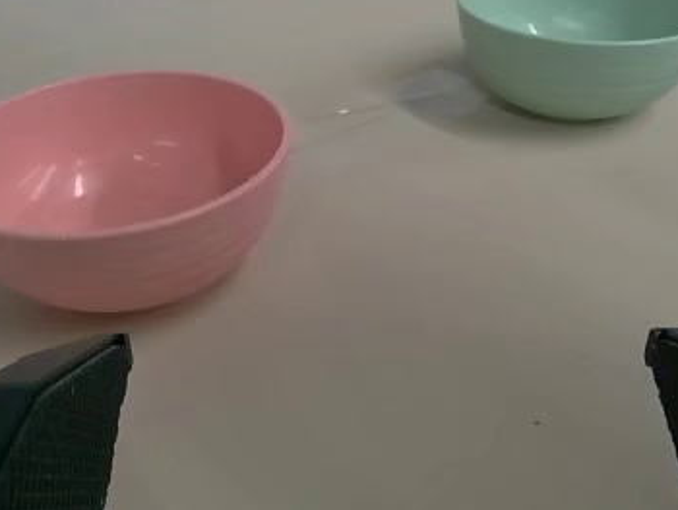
Input: Determine whether pixel (653, 43) is positioned at a distance of less than 0.2 metres from the camera.
Output: no
Input: How far from the camera would you say pixel (258, 97) is, in m? Leave out the unit.
Output: 0.302
Input: camera to pixel (246, 262) distance pls
(Unit: m) Leave out the unit.
Output: 0.300
Input: Quick one: depth of pixel (148, 289), in m? Leave out the unit.
Output: 0.250
Input: Which of the two, pixel (146, 338) or pixel (522, 450), is further from the camera?
Output: pixel (146, 338)
Input: depth from camera for pixel (22, 251)
(Unit: m) Leave out the unit.
Output: 0.231
